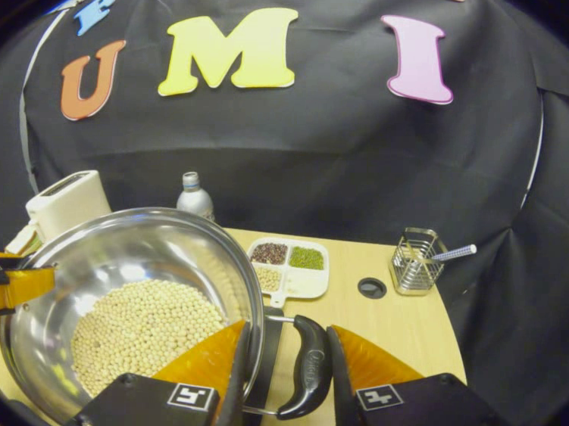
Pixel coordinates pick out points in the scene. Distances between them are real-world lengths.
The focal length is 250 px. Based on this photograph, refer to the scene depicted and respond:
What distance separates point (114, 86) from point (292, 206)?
702 mm

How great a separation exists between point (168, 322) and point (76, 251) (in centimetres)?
15.9

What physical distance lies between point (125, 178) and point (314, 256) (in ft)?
2.051

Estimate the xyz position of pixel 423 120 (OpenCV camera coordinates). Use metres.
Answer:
(0.334, -0.262, 0.477)

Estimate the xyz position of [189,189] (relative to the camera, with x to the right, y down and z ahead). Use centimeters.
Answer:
(-15.9, -4.7, 38.3)

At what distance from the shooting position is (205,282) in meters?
0.230

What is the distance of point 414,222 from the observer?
0.607m

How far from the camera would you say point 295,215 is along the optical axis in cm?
66.3

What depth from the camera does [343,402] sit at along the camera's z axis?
0.186 ft

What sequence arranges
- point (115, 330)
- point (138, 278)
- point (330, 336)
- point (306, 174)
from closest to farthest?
point (330, 336) < point (115, 330) < point (138, 278) < point (306, 174)

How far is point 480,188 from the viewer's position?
19.79 inches

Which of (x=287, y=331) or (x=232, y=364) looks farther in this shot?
(x=287, y=331)

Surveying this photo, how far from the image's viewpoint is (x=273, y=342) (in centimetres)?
26.8

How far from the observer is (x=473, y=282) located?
654 mm

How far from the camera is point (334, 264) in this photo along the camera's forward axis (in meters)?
0.459

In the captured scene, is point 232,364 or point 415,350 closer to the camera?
point 232,364

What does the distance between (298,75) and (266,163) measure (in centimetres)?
27.0

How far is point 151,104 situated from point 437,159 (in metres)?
0.776

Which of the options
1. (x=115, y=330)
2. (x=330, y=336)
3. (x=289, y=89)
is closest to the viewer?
(x=330, y=336)

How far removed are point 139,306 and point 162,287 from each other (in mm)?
38

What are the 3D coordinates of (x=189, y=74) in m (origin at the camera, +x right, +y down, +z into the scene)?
(-0.246, -0.423, 0.506)

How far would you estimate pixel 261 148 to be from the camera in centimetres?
58.3

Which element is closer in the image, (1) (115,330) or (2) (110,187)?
(1) (115,330)
